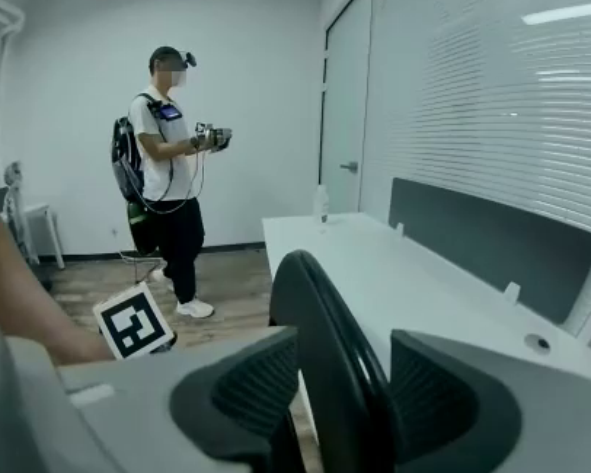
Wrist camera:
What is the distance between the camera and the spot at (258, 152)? Somewhere near 85.5 inches.
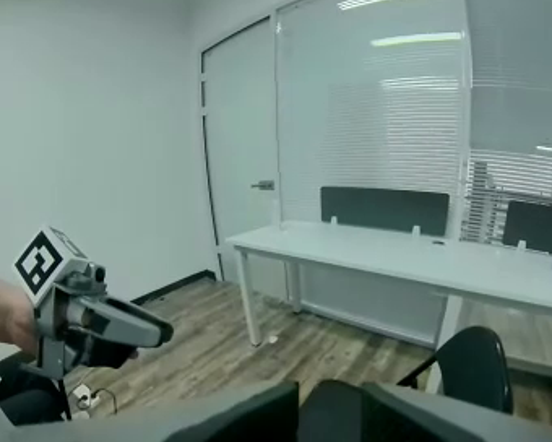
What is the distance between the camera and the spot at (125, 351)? Somewhere near 9.9 inches.
